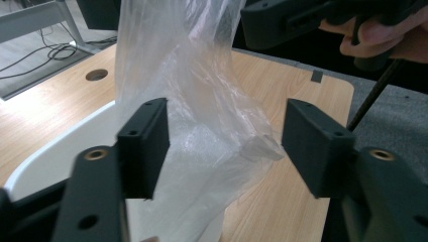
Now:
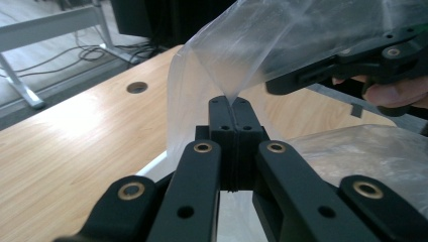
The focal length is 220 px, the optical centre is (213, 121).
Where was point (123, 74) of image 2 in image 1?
[82, 63]
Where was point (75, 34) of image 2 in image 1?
[40, 33]
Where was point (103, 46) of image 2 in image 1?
[73, 44]
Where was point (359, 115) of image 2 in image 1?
[319, 80]
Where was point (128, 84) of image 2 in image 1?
[87, 72]
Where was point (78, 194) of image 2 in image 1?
hidden
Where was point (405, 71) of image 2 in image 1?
moved
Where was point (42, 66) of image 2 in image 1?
[9, 69]
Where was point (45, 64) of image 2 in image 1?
[12, 67]
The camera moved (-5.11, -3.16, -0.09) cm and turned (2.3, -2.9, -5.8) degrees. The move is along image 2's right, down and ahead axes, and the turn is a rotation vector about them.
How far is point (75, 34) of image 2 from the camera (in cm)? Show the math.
In image 1: (40, 33)
Lens distortion: small
With the camera's turn undone = (40, 33) rotated by (-2.3, 2.9, 5.8) degrees = (69, 31)
Disparity in x = 69 - 75 = -6 px, too small to triangulate
Estimated depth ~ 218.8 cm
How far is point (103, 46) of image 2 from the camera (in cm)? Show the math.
In image 1: (73, 44)
Lens distortion: small
With the camera's turn undone = (73, 44) rotated by (-2.3, 2.9, 5.8) degrees = (98, 43)
Disparity in x = 98 - 103 = -5 px, too small to triangulate
Estimated depth ~ 198.0 cm
